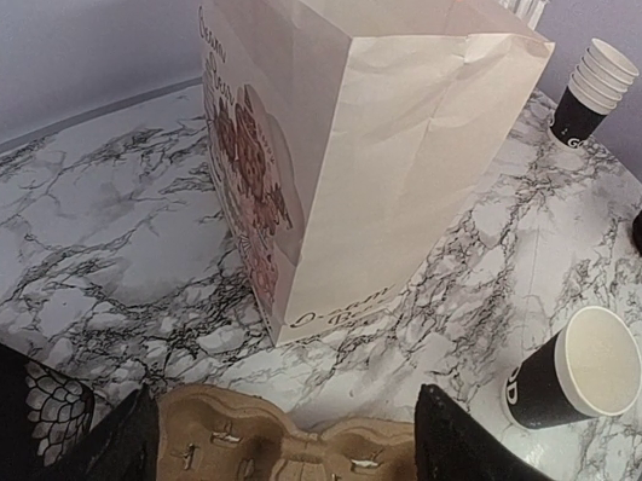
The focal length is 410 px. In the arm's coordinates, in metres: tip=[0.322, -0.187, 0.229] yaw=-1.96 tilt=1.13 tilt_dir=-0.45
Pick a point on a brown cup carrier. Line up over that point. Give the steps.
Brown cup carrier: pixel (227, 435)
Going straight down, the gripper lands at: (251, 460)
Gap right in the picture ≈ -0.018 m
Gap up in the picture ≈ 0.018 m
Picture right, in the arm's axes = (cos(yaw), sin(yaw)) = (cos(-1.96), sin(-1.96)) = (-0.379, -0.925)
Picture up, in the arm's axes = (-sin(yaw), cos(yaw)) = (0.925, -0.379)
Move = gap right · picture right + gap up · picture up = -0.018 · (-0.379, -0.925) + 0.018 · (0.925, -0.379) = (0.023, 0.010) m
New position = tip + move = (0.322, -0.187) + (0.023, 0.010) = (0.345, -0.177) m
Distance to move = √(0.023² + 0.010²) = 0.025 m
Already lined up (within 0.02 m)? 0.025 ≥ 0.02, so no
